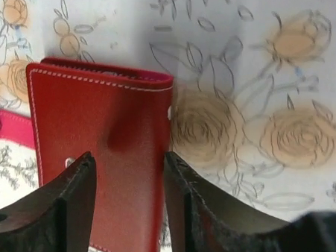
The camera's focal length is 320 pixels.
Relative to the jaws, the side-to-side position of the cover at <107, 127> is 1.1 centimeters to the left.
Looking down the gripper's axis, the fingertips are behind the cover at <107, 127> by 1.2 centimeters.
